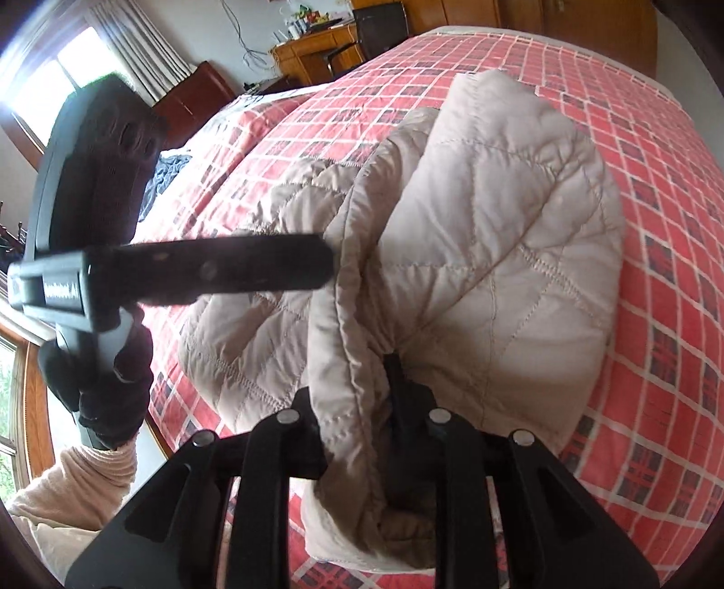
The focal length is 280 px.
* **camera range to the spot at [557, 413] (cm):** 10.1
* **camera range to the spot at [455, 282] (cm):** 12.8
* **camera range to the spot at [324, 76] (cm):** 222.5
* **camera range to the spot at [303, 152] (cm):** 40.9
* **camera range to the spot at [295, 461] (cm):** 6.9
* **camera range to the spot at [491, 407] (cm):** 11.2
